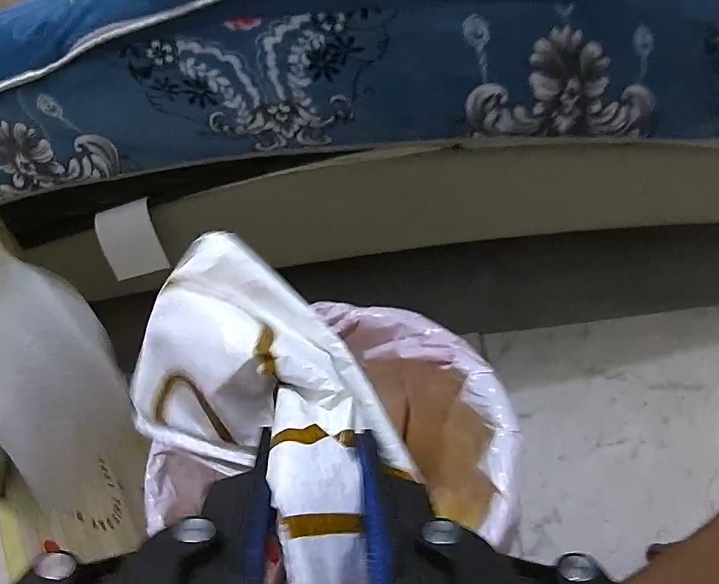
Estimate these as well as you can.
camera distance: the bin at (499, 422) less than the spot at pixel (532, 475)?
yes
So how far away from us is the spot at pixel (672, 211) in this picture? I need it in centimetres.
It's roughly 57.6 centimetres from the lens.
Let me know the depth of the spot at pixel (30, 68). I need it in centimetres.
The spot at pixel (30, 68) sits about 31.2 centimetres away.
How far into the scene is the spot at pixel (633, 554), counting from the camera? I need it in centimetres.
About 42.8 centimetres.
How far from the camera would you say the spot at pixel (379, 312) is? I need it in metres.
The spot at pixel (379, 312) sits about 0.367 metres away.
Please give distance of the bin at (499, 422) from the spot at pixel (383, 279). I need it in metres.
Estimated: 0.480 metres.
